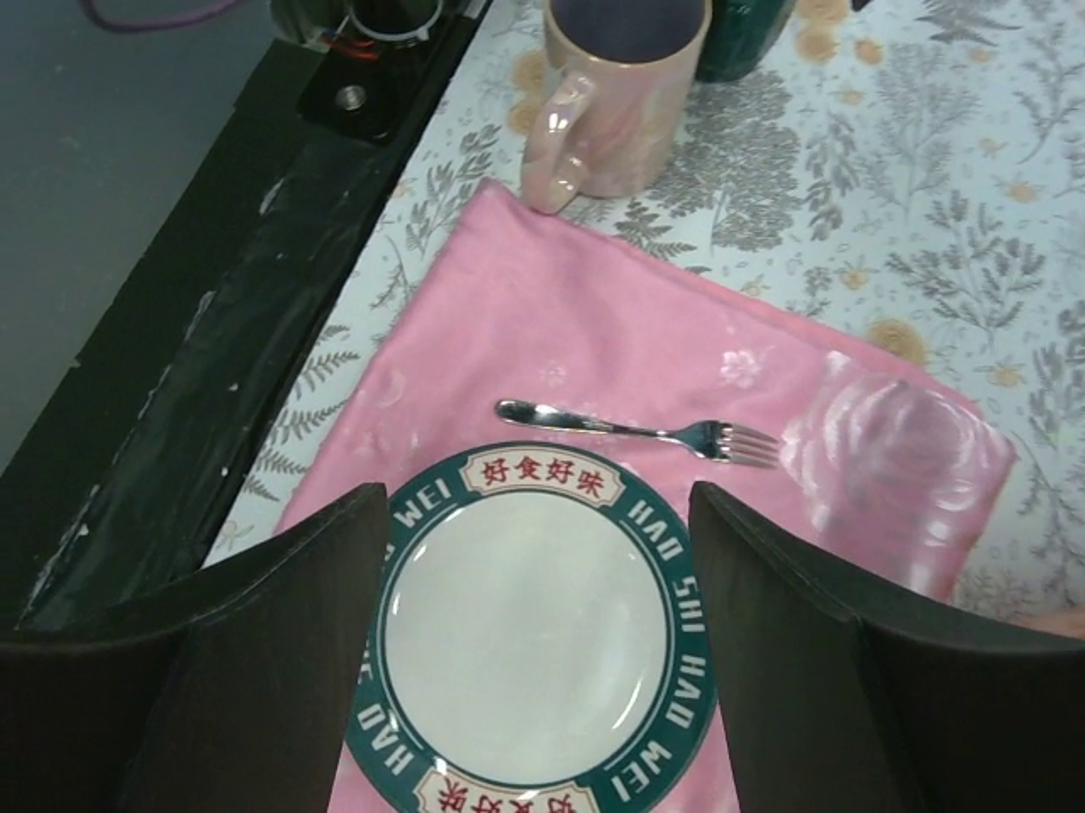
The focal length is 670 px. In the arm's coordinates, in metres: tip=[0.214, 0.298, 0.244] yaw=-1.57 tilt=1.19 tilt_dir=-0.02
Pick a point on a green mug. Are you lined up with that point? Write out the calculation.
Green mug: at (748, 26)
Where the gripper would land, going straight down: (522, 577)
Offset right in the image ≈ 0.130 m
Offset up in the image ≈ 0.317 m
Image right, in the arm's axes = (cos(yaw), sin(yaw)) = (cos(-1.57), sin(-1.57)) = (0.001, -1.000)
Image up, in the arm's axes = (-sin(yaw), cos(yaw)) = (1.000, 0.001)
Move = offset right · image right + offset up · image up = 0.130 · (0.001, -1.000) + 0.317 · (1.000, 0.001) = (0.317, -0.130) m
Target = tip + move = (0.214, 0.298) + (0.317, -0.130) = (0.531, 0.168) m
Distance to move = √(0.317² + (-0.130)²) = 0.343 m
Lined up (within 0.02 m)? 0.343 ≥ 0.02, so no
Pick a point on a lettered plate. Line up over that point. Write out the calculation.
Lettered plate: at (536, 678)
Where the gripper would land, going straight down: (522, 577)
Offset right in the image ≈ 0.008 m
Offset up in the image ≈ -0.051 m
Image right, in the arm's axes = (cos(yaw), sin(yaw)) = (cos(-1.57), sin(-1.57)) = (0.001, -1.000)
Image up, in the arm's axes = (-sin(yaw), cos(yaw)) = (1.000, 0.001)
Move = offset right · image right + offset up · image up = 0.008 · (0.001, -1.000) + (-0.051) · (1.000, 0.001) = (-0.051, -0.008) m
Target = tip + move = (0.214, 0.298) + (-0.051, -0.008) = (0.163, 0.290) m
Distance to move = √((-0.051)² + (-0.008)²) = 0.052 m
Lined up to begin with (within 0.02 m)? 0.052 ≥ 0.02, so no
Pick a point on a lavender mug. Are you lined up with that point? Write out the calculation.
Lavender mug: at (641, 71)
Where the gripper would land, going straight down: (522, 577)
Offset right in the image ≈ 0.054 m
Offset up in the image ≈ 0.236 m
Image right, in the arm's axes = (cos(yaw), sin(yaw)) = (cos(-1.57), sin(-1.57)) = (0.001, -1.000)
Image up, in the arm's axes = (-sin(yaw), cos(yaw)) = (1.000, 0.001)
Move = offset right · image right + offset up · image up = 0.054 · (0.001, -1.000) + 0.236 · (1.000, 0.001) = (0.236, -0.054) m
Target = tip + move = (0.214, 0.298) + (0.236, -0.054) = (0.450, 0.244) m
Distance to move = √(0.236² + (-0.054)²) = 0.242 m
Lined up (within 0.02 m)? 0.242 ≥ 0.02, so no
